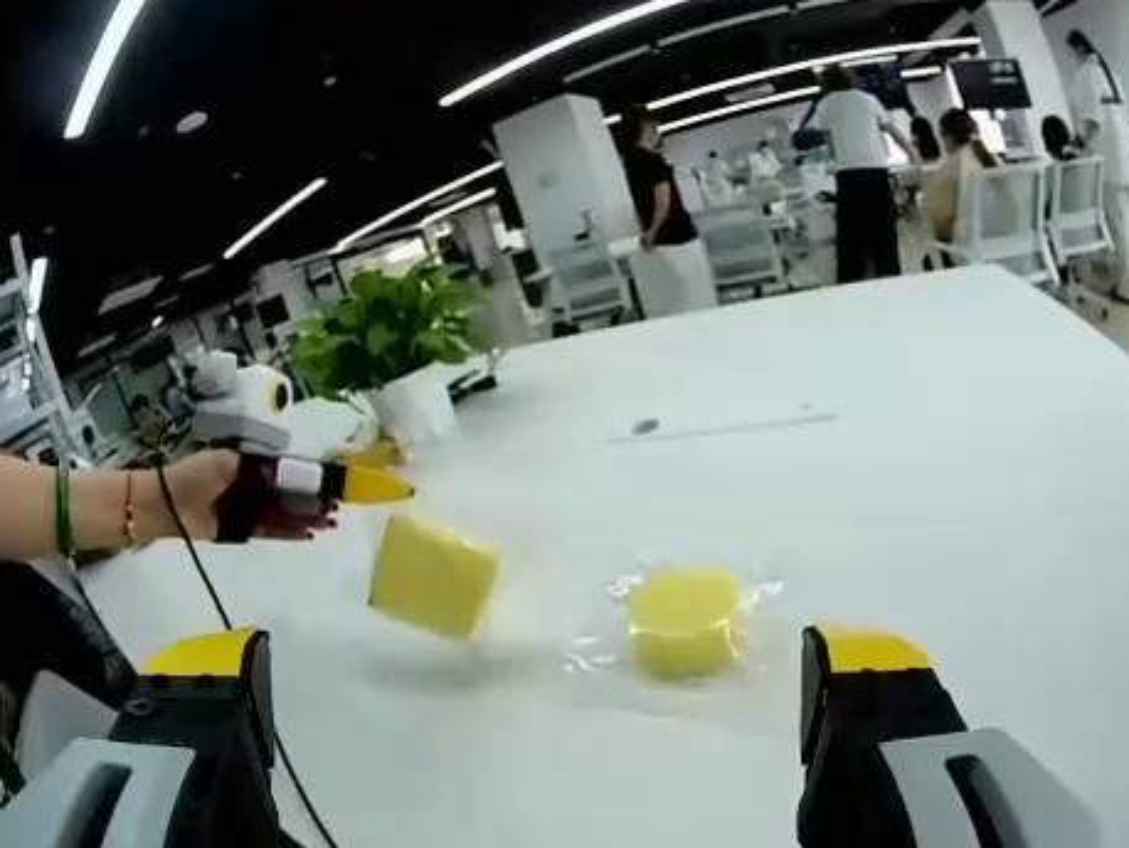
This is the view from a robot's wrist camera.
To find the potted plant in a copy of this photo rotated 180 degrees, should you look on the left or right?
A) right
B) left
A
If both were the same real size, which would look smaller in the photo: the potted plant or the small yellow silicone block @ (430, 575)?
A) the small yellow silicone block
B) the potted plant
B
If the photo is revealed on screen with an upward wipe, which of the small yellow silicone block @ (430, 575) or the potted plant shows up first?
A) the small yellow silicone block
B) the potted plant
A
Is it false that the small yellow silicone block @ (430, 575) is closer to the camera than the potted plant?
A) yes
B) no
B
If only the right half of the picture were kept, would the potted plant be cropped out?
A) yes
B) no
A
